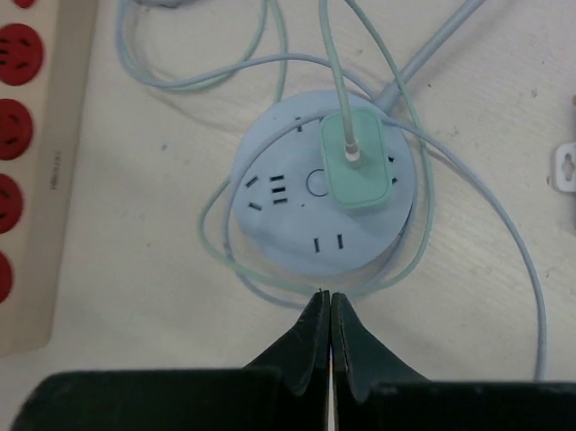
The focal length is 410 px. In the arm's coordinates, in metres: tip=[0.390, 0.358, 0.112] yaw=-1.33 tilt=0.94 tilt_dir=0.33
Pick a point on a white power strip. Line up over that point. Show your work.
White power strip: pixel (42, 35)
Going straight down, the gripper lands at: (353, 293)
Gap right in the image ≈ -0.179 m
Gap up in the image ≈ 0.152 m
Image right, in the arm's axes = (cos(yaw), sin(yaw)) = (cos(-1.33), sin(-1.33)) = (0.238, -0.971)
Image up, in the arm's axes = (-sin(yaw), cos(yaw)) = (0.971, 0.238)
Move = gap right × image right + gap up × image up = -0.179 × (0.238, -0.971) + 0.152 × (0.971, 0.238) = (0.105, 0.210) m
Target = tip + move = (0.390, 0.358) + (0.105, 0.210) = (0.495, 0.568) m
Distance to move = √(0.105² + 0.210²) = 0.235 m
Lined up already (within 0.02 m)? 0.235 ≥ 0.02, so no
